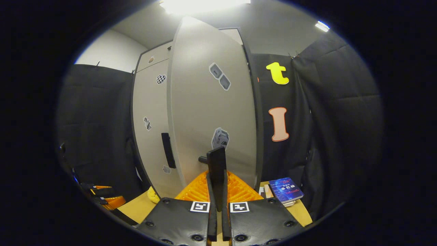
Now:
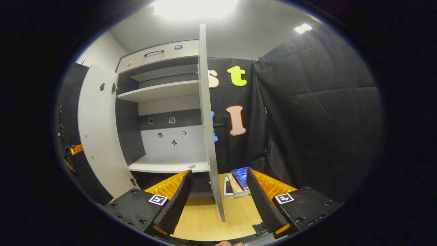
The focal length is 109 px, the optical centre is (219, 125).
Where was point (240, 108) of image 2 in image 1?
[284, 110]
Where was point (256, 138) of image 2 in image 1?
[297, 144]
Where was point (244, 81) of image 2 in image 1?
[286, 79]
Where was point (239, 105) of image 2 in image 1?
[282, 107]
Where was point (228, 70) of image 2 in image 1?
[267, 67]
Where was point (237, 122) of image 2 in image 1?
[279, 126]
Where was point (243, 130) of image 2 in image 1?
[286, 135]
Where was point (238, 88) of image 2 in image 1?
[281, 87]
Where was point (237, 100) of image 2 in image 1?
[280, 101]
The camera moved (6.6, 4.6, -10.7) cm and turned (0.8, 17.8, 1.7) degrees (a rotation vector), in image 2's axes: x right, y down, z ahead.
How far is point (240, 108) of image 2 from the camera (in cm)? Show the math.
Same point in image 1: (284, 110)
Lens distortion: too large to triangulate
Estimated depth: about 102.8 cm
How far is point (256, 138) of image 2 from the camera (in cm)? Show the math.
Same point in image 1: (297, 144)
Lens distortion: too large to triangulate
Estimated depth: about 104.6 cm
